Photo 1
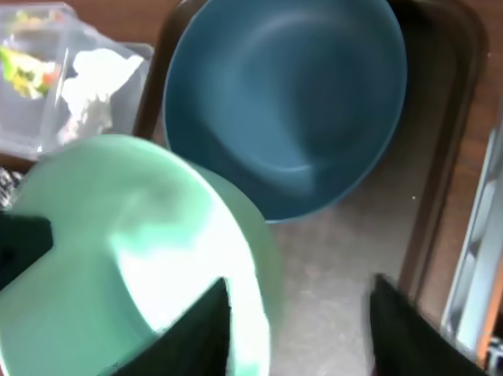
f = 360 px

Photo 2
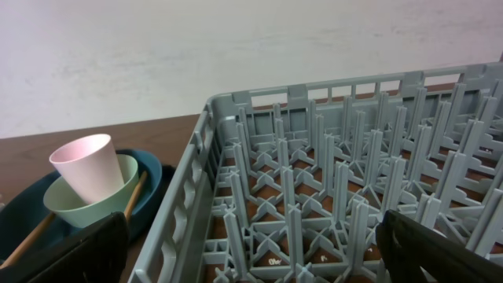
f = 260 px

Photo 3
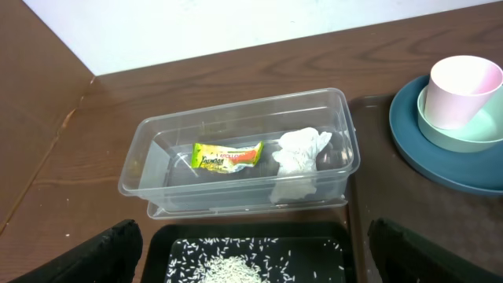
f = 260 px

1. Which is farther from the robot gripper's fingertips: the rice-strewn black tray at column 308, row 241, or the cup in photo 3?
The cup.
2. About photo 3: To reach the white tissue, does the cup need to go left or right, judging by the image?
Left.
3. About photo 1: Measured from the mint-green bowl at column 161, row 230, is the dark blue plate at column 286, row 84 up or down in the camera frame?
Up.
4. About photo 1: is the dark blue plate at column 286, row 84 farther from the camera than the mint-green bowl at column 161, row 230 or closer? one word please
Farther.
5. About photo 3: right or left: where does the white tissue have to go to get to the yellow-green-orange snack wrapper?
Left.
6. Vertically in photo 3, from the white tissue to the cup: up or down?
Up.
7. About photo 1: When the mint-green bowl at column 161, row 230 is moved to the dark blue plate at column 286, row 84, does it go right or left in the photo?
Right.
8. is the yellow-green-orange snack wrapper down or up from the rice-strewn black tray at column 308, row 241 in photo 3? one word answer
Up.
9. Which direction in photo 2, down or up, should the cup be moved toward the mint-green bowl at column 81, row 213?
Down.
